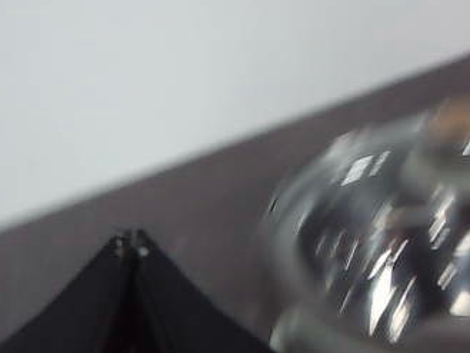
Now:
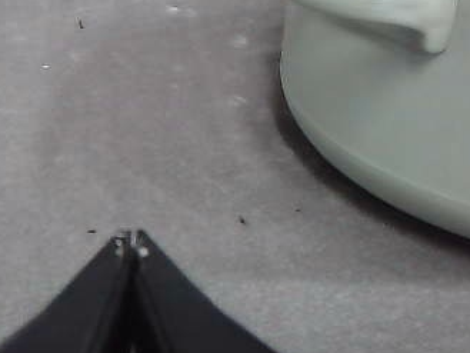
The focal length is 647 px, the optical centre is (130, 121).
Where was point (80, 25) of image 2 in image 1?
hidden
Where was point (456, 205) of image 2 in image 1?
out of view
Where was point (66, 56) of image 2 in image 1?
out of view
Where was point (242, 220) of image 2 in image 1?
out of view
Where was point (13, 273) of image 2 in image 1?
out of view
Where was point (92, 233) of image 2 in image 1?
out of view
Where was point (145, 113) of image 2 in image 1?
out of view
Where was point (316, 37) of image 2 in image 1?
out of view
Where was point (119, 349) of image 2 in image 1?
on the gripper
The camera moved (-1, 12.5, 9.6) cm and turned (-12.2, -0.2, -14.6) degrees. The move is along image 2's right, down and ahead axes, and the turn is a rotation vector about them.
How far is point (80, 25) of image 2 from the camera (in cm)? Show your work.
Same point in image 1: hidden, so can't triangulate
Depth by eye ≈ 51.7 cm
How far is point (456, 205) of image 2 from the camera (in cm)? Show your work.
Same point in image 1: out of view, so can't triangulate
Depth by eye ≈ 25.8 cm
